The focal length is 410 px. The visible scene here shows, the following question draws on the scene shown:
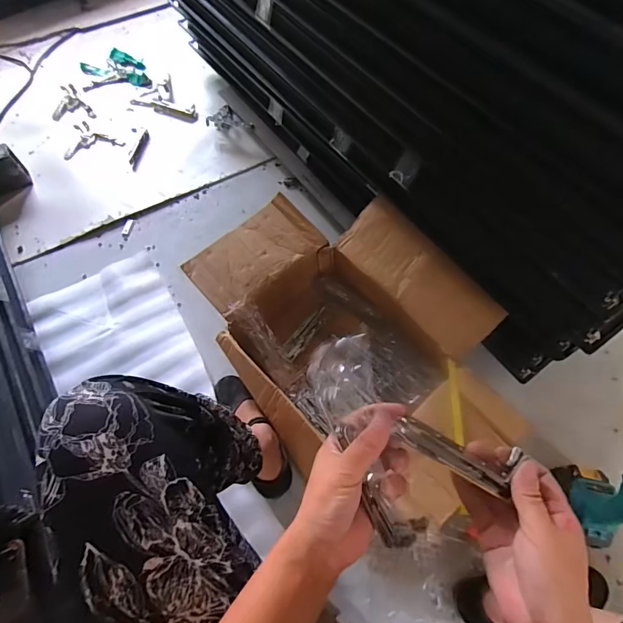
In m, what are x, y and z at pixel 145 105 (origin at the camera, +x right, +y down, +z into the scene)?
(-0.515, -0.641, 1.269)

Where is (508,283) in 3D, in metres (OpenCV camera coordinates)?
(0.303, -0.043, 0.622)

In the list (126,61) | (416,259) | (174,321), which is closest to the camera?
(416,259)

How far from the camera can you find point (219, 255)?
812 millimetres

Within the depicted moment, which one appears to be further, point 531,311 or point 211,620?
point 531,311

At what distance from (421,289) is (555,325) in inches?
9.55

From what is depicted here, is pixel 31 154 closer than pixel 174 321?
No

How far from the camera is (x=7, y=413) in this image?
0.554 m

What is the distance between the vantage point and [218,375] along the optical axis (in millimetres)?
861

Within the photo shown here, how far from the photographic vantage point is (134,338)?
90.6 cm

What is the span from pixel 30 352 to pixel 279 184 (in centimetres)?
70.4

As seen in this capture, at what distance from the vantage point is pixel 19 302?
0.844m

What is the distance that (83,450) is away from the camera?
331mm

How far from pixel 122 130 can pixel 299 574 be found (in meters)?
1.285

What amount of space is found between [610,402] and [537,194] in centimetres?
59.6

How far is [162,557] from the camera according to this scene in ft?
1.072

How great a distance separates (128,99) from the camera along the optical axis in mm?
1275

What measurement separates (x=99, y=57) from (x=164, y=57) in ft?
0.697

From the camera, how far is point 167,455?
0.363 metres

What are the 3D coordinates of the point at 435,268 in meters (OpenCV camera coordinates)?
(0.231, -0.079, 0.752)

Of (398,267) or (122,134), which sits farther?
(122,134)

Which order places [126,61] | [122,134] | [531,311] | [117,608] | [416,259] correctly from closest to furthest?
1. [117,608]
2. [531,311]
3. [416,259]
4. [122,134]
5. [126,61]

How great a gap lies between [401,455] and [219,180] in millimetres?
971
